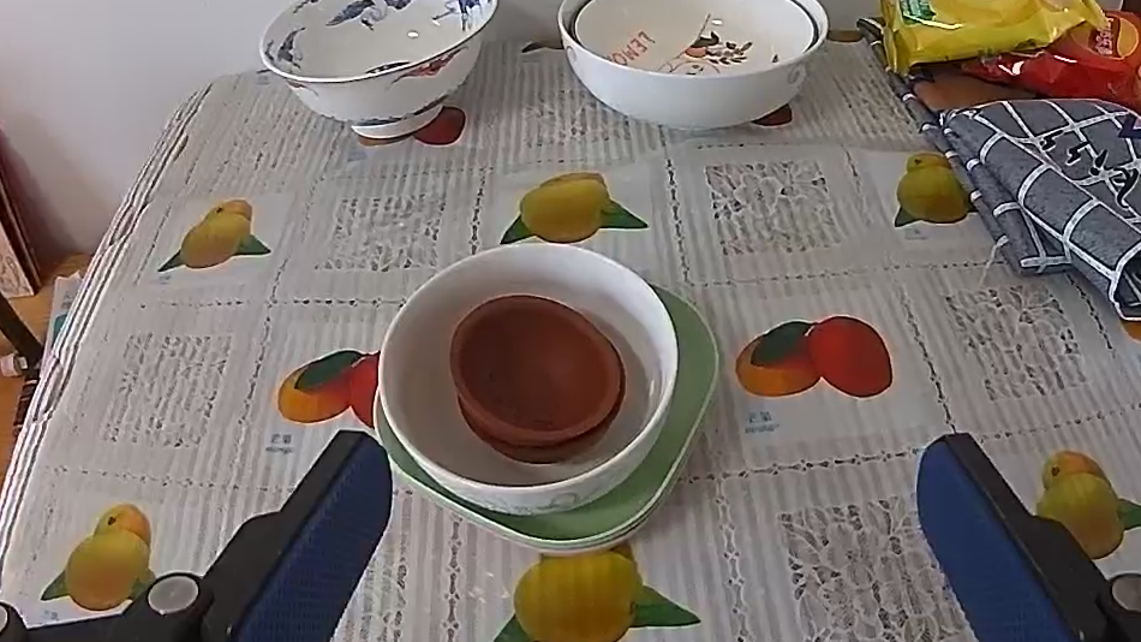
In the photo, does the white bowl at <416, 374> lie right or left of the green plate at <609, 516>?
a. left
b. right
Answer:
a
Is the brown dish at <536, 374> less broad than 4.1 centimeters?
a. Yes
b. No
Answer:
b
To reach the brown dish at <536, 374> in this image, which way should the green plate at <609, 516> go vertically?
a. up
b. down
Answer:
a
